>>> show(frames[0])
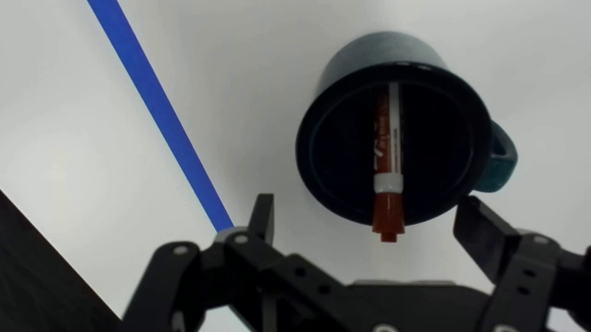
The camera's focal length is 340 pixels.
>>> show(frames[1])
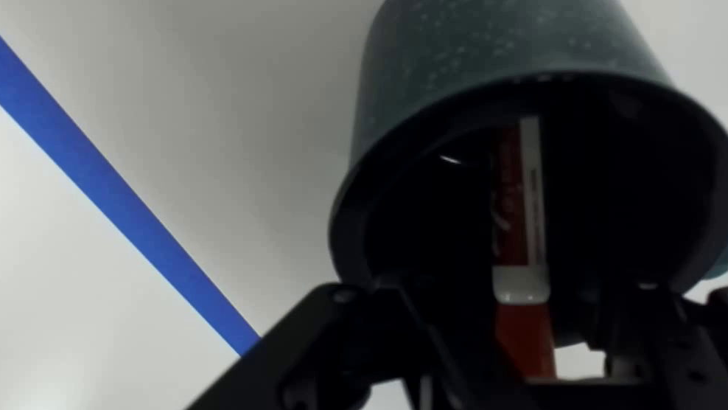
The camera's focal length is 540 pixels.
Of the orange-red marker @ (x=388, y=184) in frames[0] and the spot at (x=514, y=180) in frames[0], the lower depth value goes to the orange-red marker @ (x=388, y=184) in frames[0].
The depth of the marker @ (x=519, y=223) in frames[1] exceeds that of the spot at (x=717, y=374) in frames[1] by 65 mm.
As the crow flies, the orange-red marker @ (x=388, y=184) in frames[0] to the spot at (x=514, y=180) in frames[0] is 151 mm.
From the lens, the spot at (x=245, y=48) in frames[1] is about 201 mm away.
